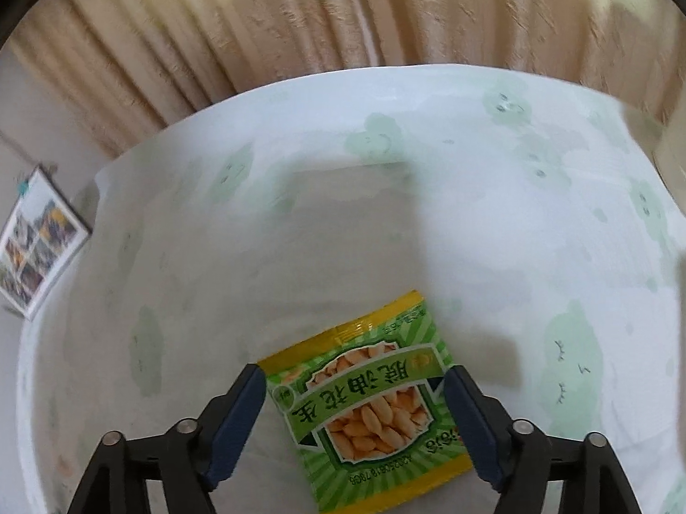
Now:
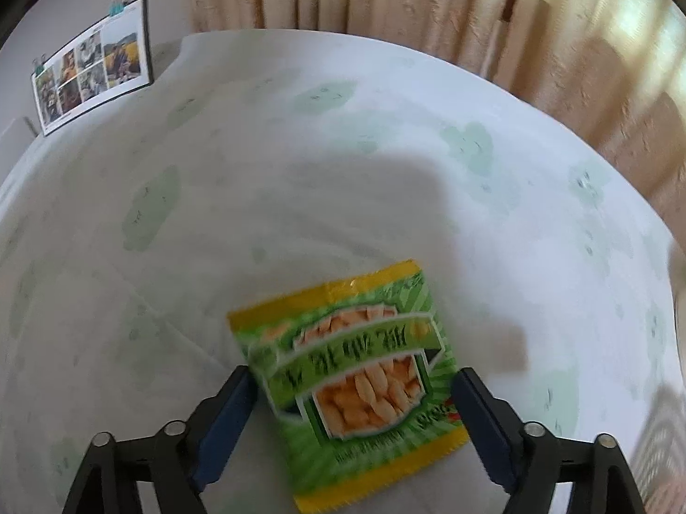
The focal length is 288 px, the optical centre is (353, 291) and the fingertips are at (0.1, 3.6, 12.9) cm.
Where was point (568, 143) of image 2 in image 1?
[471, 76]
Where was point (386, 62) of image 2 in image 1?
[266, 107]
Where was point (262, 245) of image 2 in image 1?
[244, 348]
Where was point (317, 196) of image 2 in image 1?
[263, 279]
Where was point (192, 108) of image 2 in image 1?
[134, 242]
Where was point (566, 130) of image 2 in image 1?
[460, 66]
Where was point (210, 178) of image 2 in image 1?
[178, 305]
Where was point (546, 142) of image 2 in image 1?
[448, 90]
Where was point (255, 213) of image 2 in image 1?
[225, 321]
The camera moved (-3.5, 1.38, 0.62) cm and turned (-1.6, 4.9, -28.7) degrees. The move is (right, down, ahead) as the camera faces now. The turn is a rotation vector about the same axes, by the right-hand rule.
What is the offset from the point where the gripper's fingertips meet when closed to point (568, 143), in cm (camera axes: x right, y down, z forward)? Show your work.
Match in image 1: (471, 76)
Lens distortion: too large to triangulate
Depth by eye ≈ 17.9 cm
Right of the camera ≈ 19.5 cm
Down from the camera ≈ -13.4 cm
From the fingertips = (right, down, depth) − fingertips = (19.5, -13.4, 17.9) − (0.1, 3.6, 12.9) = (19.4, -17.0, 5.0) cm
Is that point where the fingertips would close? no
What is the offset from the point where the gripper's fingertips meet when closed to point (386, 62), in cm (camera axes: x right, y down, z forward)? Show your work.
Match in image 1: (266, 107)
Lens distortion: too large to triangulate
Depth by eye ≈ 20.0 cm
Right of the camera ≈ 3.0 cm
Down from the camera ≈ -21.0 cm
From the fingertips = (right, down, depth) − fingertips = (3.0, -21.0, 20.0) − (0.1, 3.6, 12.9) = (2.9, -24.6, 7.1) cm
Is that point where the fingertips would close? no
